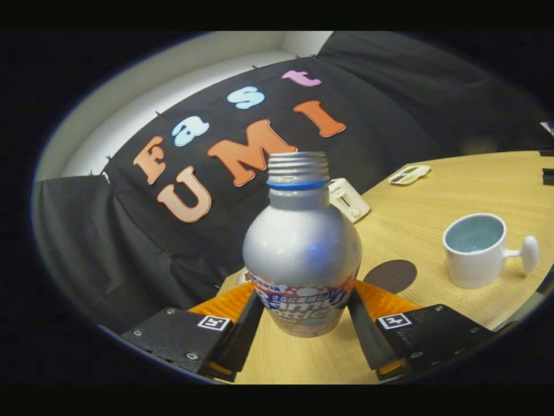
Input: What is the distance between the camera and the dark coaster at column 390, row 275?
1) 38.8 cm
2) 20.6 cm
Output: 2
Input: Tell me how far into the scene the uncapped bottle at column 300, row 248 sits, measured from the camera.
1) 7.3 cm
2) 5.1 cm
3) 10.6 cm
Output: 1
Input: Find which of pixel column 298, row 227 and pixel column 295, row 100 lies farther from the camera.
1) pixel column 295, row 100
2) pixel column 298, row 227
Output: 1
